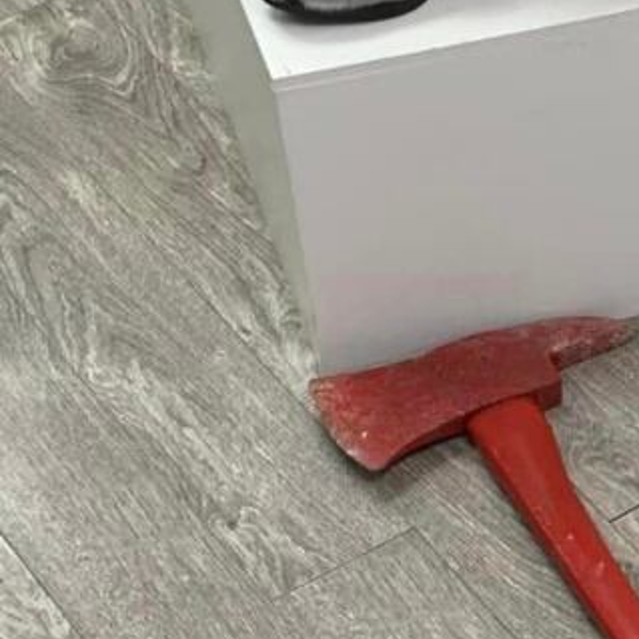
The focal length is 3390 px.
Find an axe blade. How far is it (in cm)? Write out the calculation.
Position in the image: (453, 383)
Opposite edges: (329, 427), (629, 327)
Size in pixels = √((629 - 329)² + (427 - 327)²) = 316 px
Physical size ≈ 23.9 cm
Distance = focal length · physical size / size in pixels = 3390 · 23.9 / 316 = 256.4 cm
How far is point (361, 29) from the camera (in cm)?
243.4
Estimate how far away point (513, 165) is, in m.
2.525
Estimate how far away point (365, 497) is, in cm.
252.3
